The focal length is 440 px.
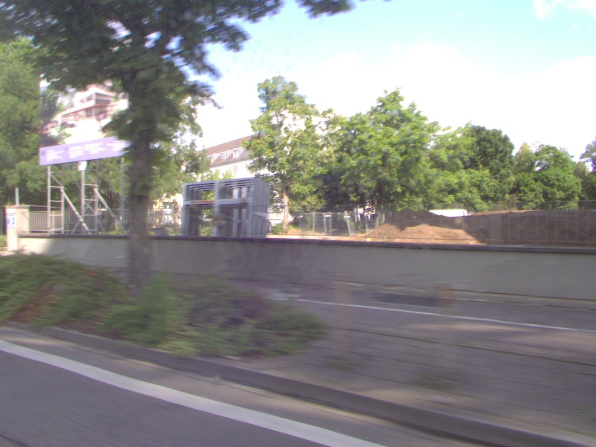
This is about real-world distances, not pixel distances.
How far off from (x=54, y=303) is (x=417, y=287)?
639 centimetres

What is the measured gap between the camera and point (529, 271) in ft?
25.0

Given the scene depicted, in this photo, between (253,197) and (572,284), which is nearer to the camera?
(572,284)

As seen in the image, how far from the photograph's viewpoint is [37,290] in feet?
24.8

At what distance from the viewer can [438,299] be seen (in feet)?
27.2

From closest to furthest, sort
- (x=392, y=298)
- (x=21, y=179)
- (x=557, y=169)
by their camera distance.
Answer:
(x=392, y=298) → (x=21, y=179) → (x=557, y=169)

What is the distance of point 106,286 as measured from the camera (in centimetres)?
701

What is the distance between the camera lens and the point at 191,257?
11519 millimetres

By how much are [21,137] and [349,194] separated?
106 ft

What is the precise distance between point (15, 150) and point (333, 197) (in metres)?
32.1

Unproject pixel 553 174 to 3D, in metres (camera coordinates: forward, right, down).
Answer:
(73.36, 41.37, -7.61)

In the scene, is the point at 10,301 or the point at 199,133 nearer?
the point at 10,301

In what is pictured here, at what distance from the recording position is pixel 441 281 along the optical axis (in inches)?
328

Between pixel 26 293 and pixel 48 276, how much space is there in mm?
554

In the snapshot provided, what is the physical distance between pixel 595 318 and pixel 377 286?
360 cm

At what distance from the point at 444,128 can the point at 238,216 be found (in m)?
61.2

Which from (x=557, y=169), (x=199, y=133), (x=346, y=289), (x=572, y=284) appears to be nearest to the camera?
(x=572, y=284)

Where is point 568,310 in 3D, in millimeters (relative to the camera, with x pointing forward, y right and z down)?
(7359, 4387, 1355)

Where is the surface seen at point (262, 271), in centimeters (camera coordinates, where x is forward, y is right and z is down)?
(1039, -86, 108)

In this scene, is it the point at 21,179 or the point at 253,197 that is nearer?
the point at 253,197

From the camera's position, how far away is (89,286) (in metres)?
8.01

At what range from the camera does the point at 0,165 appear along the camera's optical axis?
1123 inches

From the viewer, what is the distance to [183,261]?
11.7 meters
